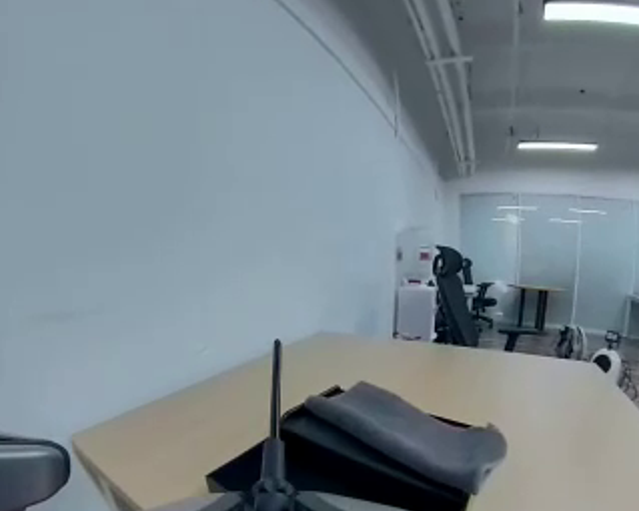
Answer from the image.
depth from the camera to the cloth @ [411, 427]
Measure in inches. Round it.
about 13 in
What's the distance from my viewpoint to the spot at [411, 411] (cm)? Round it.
about 36 cm
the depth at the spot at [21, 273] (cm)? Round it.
about 38 cm
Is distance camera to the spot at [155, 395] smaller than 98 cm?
yes
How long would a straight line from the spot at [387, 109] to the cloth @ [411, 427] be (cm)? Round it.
about 251 cm
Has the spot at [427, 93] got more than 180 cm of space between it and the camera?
yes
